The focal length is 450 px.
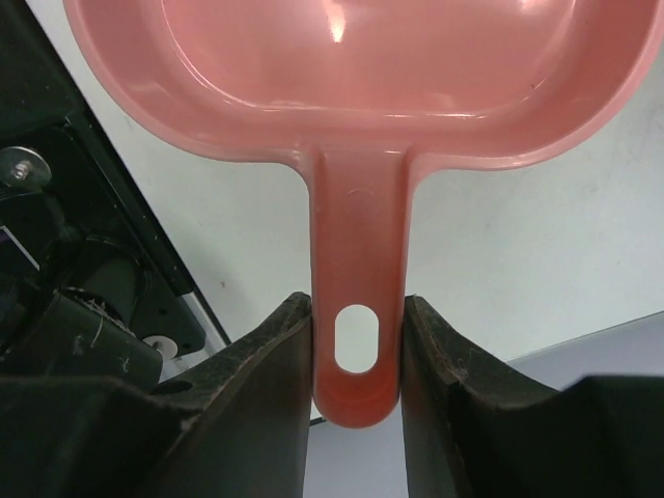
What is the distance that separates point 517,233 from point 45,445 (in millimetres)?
374

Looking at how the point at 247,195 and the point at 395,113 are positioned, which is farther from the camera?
the point at 247,195

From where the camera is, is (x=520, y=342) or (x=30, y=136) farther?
(x=520, y=342)

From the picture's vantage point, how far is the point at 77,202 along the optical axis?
0.992 feet

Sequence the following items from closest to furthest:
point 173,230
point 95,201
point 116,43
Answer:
point 116,43, point 95,201, point 173,230

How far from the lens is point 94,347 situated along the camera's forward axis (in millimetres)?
219

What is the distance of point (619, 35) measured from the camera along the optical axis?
0.107 metres

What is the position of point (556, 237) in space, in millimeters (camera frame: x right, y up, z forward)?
(192, 10, 370)

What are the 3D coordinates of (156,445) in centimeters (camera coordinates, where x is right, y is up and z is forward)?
(-1.8, -2.0, 4.7)

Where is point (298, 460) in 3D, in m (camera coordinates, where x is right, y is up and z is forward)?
(-0.009, -0.056, 0.120)

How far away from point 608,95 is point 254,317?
318 millimetres

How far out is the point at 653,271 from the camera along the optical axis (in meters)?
0.406

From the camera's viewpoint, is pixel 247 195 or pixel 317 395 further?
pixel 247 195

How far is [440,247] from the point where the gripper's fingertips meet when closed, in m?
0.228

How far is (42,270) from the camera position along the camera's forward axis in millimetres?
285

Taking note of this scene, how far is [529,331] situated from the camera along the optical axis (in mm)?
430

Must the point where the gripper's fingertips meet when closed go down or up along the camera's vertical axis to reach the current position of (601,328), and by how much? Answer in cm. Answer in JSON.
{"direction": "down", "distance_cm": 6.4}

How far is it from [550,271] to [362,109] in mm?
325

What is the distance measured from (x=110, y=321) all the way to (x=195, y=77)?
0.155 m

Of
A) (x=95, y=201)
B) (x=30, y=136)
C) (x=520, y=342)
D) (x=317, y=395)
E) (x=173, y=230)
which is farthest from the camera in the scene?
(x=520, y=342)

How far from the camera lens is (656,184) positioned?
35.1 centimetres

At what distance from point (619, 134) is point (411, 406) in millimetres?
315

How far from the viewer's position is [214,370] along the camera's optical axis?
8.3cm

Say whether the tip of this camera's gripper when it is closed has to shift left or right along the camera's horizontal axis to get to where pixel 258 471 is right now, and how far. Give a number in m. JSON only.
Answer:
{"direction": "left", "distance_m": 0.020}

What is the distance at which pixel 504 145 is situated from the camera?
114mm

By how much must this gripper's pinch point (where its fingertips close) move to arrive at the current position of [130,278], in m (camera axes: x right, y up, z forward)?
(-0.136, -0.001, 0.146)

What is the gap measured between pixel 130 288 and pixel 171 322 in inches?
3.21
